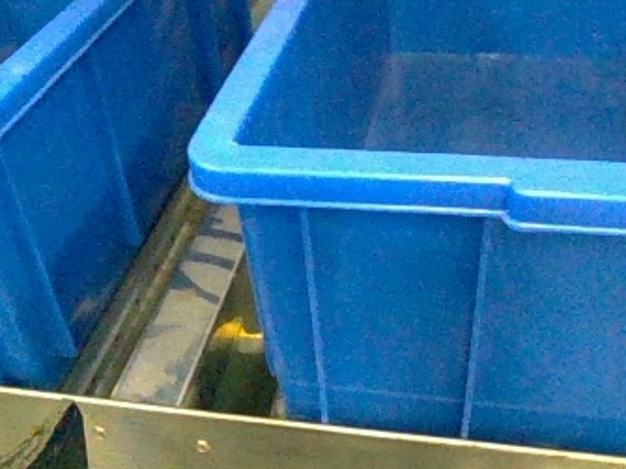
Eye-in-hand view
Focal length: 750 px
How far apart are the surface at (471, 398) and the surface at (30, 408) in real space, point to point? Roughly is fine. 22 cm
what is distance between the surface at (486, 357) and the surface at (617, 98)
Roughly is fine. 43 cm
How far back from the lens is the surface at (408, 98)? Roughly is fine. 68 cm
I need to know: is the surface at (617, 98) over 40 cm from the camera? yes
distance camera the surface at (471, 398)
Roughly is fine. 33 cm
